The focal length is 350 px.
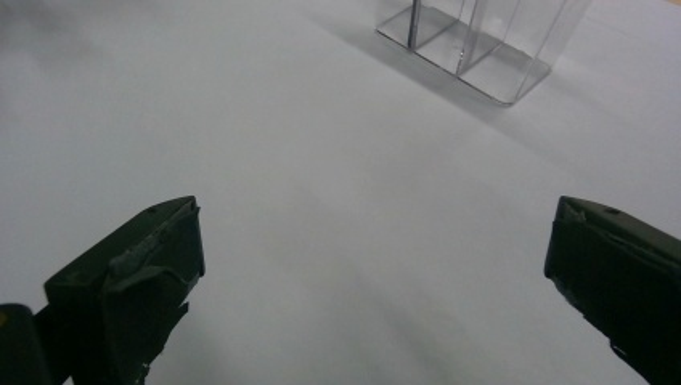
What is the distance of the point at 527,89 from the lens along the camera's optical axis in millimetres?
235

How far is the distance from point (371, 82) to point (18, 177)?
0.24 m

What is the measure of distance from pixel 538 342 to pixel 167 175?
222mm

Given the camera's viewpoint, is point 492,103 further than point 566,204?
Yes

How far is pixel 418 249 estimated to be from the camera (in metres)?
0.18

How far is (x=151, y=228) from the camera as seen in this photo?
7.1 cm

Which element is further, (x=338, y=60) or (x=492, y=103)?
(x=338, y=60)

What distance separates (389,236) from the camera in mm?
189

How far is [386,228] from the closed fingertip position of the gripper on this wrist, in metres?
0.08

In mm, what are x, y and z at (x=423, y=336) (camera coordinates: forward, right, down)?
(162, 39, 67)

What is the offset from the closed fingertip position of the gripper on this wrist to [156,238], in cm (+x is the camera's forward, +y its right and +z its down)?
(-4.2, -4.6, 0.3)

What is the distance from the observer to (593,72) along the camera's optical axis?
0.814 ft

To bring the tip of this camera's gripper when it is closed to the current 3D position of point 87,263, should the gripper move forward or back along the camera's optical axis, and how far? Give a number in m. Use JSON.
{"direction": "back", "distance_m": 0.052}

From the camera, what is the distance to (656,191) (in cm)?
19.5

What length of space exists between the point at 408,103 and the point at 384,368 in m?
0.17

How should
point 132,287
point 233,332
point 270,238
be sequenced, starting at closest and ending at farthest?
point 132,287, point 233,332, point 270,238

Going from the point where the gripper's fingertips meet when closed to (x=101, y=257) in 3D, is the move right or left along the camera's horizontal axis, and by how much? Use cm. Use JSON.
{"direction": "left", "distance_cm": 5.1}

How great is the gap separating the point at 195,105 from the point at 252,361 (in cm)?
17.9

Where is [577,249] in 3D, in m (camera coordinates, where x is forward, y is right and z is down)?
(0.077, 0.053, 0.013)

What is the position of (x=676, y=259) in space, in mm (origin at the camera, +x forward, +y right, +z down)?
(60, 58, 12)

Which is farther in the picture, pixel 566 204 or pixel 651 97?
pixel 651 97

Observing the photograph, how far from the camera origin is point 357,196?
203mm

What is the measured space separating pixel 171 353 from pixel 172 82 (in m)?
0.20

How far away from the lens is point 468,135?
22.2 cm

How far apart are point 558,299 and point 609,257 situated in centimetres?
11.7

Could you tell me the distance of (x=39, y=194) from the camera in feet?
0.71

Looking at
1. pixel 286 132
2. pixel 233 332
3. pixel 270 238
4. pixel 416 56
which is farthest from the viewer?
pixel 416 56
